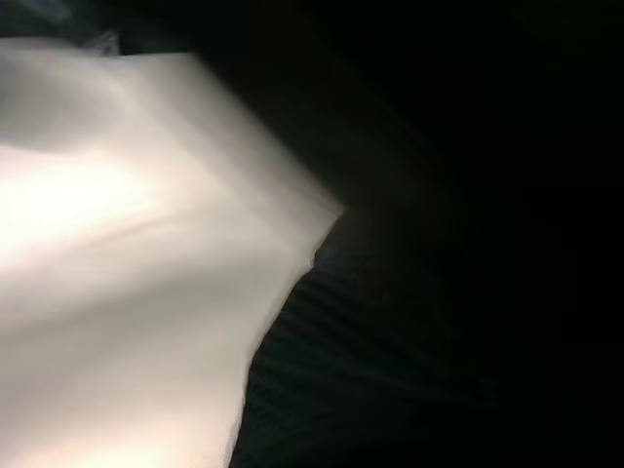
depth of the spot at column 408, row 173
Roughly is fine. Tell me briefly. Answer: Roughly 10cm from the viewpoint.
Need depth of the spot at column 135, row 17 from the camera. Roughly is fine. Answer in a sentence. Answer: It's 12cm away.
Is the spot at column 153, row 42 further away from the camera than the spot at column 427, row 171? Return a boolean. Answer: true
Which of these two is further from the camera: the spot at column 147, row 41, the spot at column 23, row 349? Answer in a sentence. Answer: The spot at column 147, row 41 is deeper.
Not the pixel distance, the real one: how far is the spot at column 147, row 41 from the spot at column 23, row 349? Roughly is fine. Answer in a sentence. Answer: The distance is about 9cm.
